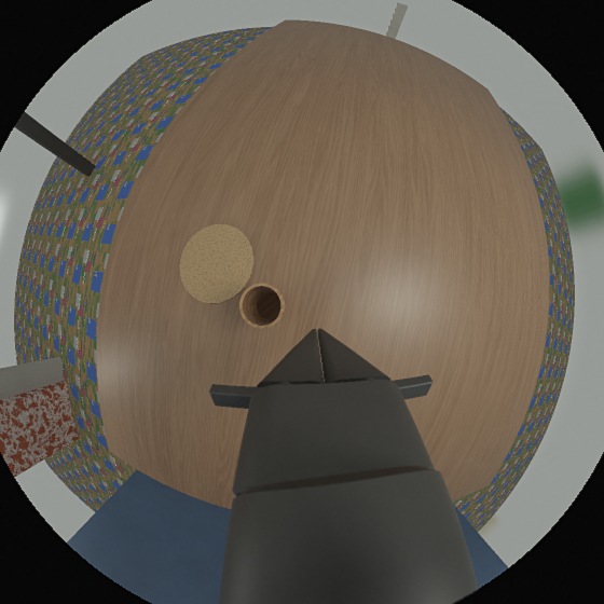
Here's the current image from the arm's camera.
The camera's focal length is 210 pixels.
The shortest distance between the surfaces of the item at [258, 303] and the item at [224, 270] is 2.0 cm.
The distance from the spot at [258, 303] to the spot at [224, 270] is 5.6 cm.
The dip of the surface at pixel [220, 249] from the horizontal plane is 0 degrees.
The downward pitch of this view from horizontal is 88 degrees.
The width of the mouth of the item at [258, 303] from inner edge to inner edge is 3.2 cm.
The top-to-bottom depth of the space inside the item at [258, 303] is 5.7 cm.
